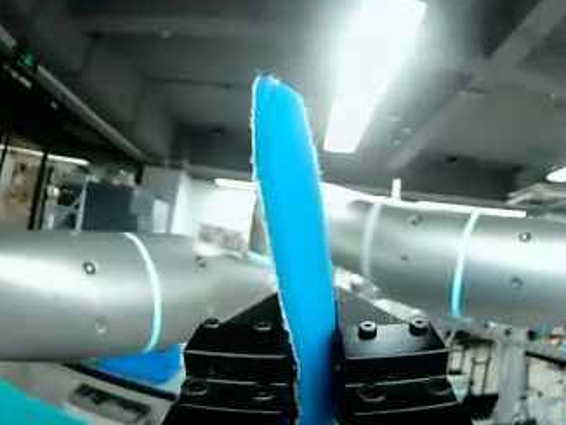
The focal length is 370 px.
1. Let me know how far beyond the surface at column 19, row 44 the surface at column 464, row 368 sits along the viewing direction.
0.96 meters
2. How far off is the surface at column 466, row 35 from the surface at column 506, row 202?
2.95 meters
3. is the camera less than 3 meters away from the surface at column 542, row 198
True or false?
false
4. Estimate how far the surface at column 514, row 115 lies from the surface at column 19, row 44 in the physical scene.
4.37 meters
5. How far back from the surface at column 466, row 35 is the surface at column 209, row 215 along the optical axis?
2.85 meters
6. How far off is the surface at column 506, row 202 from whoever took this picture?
4.22 meters
